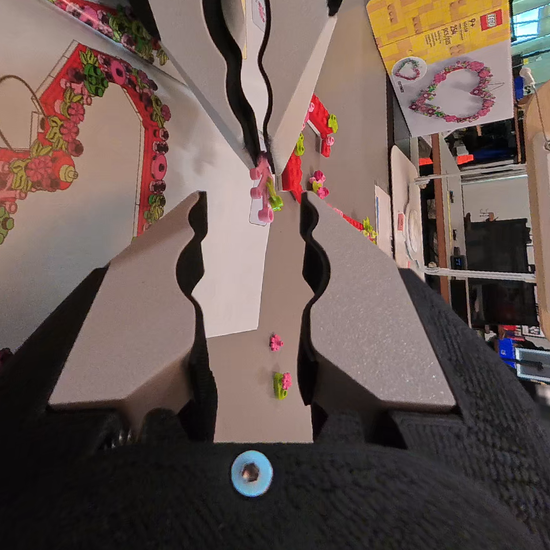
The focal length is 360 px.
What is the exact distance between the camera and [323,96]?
29.8cm

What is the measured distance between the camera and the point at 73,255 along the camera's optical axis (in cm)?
12.0

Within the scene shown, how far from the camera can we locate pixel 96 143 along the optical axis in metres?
0.120

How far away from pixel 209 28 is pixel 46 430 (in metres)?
0.119

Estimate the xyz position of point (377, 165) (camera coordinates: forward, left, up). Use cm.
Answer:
(42.6, -12.5, 13.9)

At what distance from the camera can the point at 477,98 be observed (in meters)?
0.486

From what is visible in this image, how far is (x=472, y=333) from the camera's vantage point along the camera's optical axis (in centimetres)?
8.1

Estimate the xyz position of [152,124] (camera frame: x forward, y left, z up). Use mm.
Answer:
(138, 51, 64)

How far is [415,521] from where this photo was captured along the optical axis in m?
0.052

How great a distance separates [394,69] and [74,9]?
462mm

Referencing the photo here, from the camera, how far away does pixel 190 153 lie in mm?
158

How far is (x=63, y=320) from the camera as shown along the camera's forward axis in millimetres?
79

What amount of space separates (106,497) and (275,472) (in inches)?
0.91

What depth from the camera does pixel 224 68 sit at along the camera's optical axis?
0.114 metres

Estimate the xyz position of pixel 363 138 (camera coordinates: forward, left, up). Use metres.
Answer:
(0.382, -0.098, 0.156)
